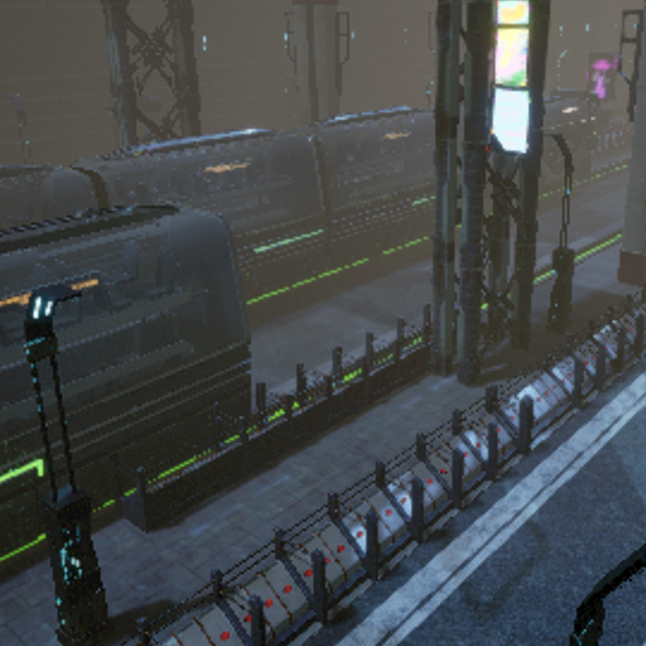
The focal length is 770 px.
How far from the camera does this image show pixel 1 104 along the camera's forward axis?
35.8m

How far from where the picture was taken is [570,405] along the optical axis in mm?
17460

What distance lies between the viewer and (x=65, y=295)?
9410 millimetres

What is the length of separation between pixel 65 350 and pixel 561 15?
66675 mm

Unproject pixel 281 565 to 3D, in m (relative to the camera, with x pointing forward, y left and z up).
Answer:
(12.27, 0.58, -3.71)

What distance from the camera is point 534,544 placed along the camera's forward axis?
13.4 meters

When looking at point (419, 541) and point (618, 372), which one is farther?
point (618, 372)

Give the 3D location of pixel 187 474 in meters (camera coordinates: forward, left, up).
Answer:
(14.76, 2.42, -2.76)

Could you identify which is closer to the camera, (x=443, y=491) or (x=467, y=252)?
(x=443, y=491)

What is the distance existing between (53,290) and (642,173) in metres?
19.9

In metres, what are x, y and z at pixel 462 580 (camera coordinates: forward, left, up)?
(12.73, -2.35, -4.18)

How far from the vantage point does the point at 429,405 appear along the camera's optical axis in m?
18.1

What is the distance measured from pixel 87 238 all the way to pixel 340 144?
11648 mm

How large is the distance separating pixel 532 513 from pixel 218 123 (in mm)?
35356

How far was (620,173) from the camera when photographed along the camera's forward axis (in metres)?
47.3

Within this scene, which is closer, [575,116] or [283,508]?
[283,508]

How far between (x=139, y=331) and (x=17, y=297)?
13.7 feet

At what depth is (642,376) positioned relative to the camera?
18972 mm

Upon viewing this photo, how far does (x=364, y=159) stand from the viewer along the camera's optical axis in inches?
1126

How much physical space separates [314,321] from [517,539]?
1361 centimetres

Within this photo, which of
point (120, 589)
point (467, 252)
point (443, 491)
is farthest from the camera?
point (467, 252)

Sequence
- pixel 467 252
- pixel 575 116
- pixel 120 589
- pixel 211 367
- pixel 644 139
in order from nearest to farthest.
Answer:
pixel 120 589
pixel 211 367
pixel 467 252
pixel 644 139
pixel 575 116

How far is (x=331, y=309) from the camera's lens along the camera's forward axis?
88.7 feet
